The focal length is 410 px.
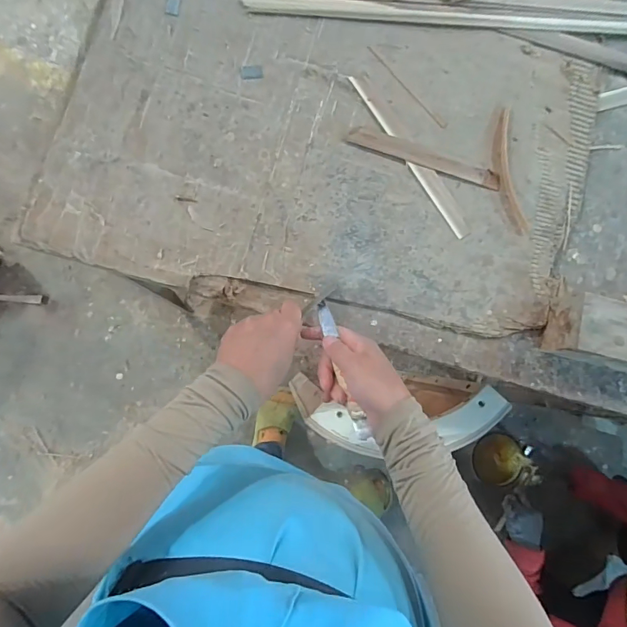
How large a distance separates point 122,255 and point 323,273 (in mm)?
222

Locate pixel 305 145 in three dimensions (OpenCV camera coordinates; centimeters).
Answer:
(-0.9, -19.9, 48.4)

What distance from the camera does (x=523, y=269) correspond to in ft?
1.622

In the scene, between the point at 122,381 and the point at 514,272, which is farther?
the point at 122,381

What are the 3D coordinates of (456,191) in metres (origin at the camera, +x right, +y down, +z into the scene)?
(0.176, -0.150, 0.501)

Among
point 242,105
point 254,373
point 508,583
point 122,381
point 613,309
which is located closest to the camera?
point 508,583

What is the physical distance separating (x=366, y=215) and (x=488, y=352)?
21.9 centimetres

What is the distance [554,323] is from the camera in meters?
0.478

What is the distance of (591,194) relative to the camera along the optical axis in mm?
524

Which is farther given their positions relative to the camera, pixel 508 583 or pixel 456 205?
pixel 456 205

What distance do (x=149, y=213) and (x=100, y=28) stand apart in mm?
226

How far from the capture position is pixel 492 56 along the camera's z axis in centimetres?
52.2

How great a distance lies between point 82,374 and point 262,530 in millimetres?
1098

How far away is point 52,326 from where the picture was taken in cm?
123.4

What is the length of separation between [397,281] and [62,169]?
1.297 feet

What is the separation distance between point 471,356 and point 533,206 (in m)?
0.203

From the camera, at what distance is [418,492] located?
328 mm

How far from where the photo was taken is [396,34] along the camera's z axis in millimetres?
512

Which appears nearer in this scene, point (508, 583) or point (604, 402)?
point (508, 583)

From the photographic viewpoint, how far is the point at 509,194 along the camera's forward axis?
50.3cm

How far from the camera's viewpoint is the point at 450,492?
31.5 centimetres

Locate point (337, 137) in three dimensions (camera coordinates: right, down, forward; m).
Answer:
(0.029, -0.212, 0.490)

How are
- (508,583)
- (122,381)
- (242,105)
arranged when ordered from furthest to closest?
(122,381) > (242,105) > (508,583)
